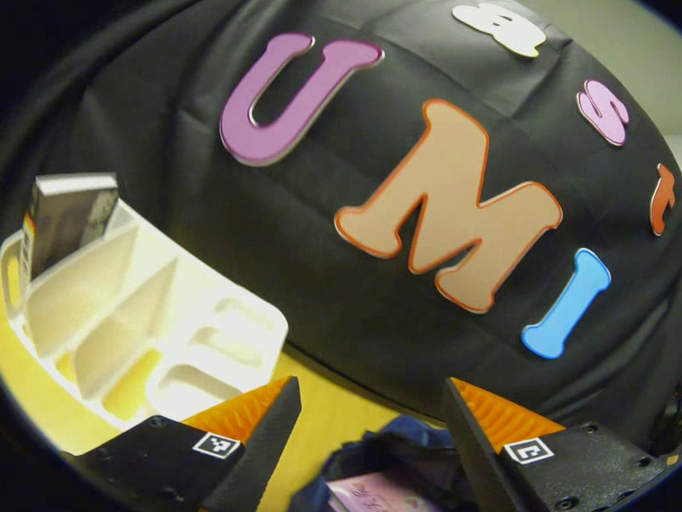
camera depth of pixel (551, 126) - 34.6 cm
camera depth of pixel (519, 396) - 49.8 cm
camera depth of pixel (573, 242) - 39.4 cm
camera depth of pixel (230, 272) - 49.9 cm
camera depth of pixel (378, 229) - 40.8 cm
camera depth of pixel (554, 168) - 36.4 cm
